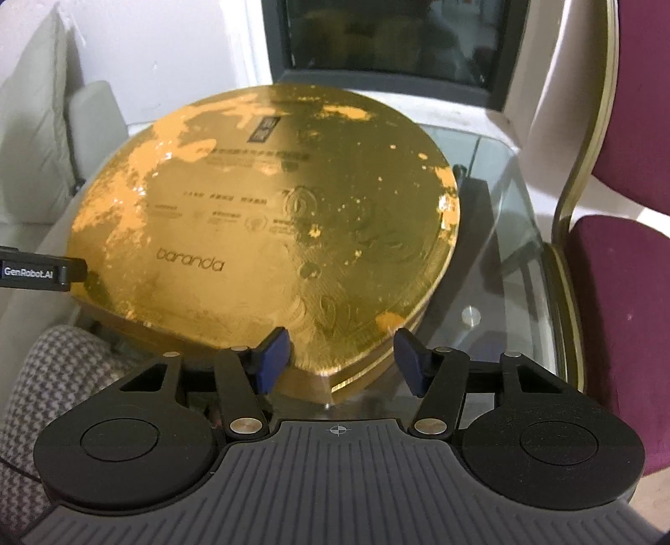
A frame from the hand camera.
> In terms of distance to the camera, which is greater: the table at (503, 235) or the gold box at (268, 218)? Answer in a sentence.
That's the table.
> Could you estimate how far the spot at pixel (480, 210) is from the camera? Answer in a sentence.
It's 40.6 centimeters away.
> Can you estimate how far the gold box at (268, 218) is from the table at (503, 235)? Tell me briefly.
Around 31.3 centimeters.
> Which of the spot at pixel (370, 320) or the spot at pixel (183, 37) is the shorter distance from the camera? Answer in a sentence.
The spot at pixel (370, 320) is nearer the lens.
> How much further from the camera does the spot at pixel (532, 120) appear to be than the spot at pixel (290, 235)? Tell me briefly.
Just about 21.5 centimeters.
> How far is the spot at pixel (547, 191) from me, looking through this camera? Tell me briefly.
Close to 49.2 centimeters.
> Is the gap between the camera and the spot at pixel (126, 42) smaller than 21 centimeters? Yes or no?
no
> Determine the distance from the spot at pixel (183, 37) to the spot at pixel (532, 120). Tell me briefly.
Somewhere around 62.8 centimeters.
